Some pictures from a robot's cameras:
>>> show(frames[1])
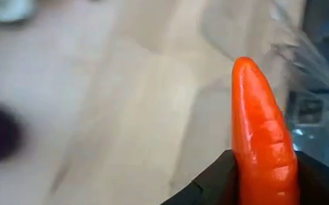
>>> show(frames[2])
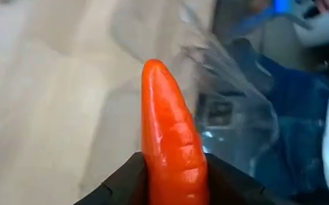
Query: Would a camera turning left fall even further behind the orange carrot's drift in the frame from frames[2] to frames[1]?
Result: Yes.
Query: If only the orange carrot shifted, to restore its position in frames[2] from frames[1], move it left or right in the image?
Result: Left.
